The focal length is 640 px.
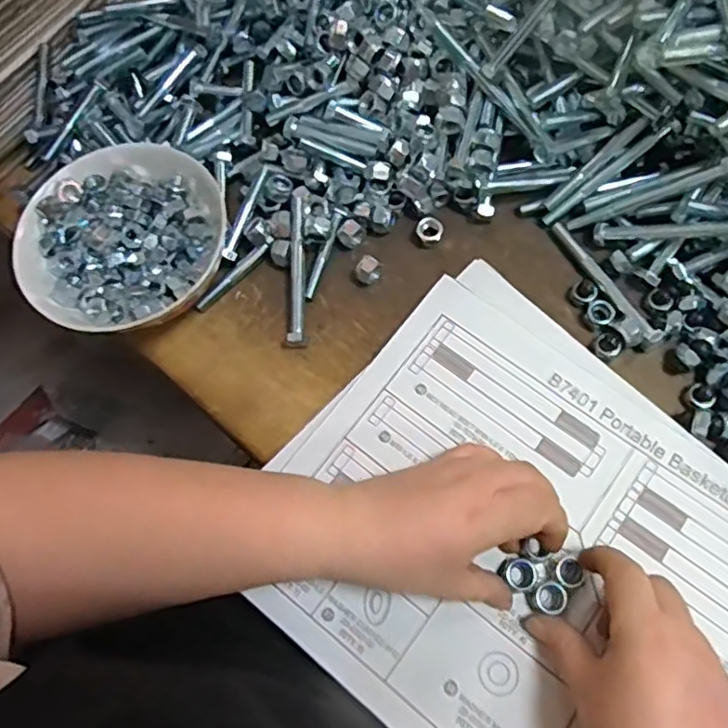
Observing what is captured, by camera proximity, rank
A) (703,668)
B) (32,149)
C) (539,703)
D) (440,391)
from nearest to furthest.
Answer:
(703,668)
(539,703)
(440,391)
(32,149)

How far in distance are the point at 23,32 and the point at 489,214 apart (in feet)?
1.19

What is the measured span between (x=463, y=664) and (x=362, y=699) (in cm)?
5.6

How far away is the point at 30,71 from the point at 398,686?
48.4cm

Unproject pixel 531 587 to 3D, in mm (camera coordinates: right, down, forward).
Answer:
(91, 120, 344)

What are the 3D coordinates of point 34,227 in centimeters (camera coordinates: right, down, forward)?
(-21.2, -8.8, 42.0)

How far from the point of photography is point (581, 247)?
1.399 ft

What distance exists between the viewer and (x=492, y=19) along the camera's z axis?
424 mm

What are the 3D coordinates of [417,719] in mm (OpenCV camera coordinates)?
(28, 184, 337)

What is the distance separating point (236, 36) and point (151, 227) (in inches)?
6.65

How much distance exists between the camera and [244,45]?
48.6 centimetres

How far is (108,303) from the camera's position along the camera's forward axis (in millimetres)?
408

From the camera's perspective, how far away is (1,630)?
10.94 inches

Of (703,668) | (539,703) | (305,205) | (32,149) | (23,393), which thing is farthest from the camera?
(23,393)

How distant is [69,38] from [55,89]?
0.04m

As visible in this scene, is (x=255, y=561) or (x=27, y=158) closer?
(x=255, y=561)

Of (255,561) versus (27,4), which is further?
(27,4)

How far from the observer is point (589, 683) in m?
0.29

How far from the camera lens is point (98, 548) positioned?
0.29 metres

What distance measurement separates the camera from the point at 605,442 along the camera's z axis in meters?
0.37

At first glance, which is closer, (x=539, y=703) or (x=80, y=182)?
(x=539, y=703)

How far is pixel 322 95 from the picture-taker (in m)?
0.45

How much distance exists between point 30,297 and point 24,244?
0.04 metres
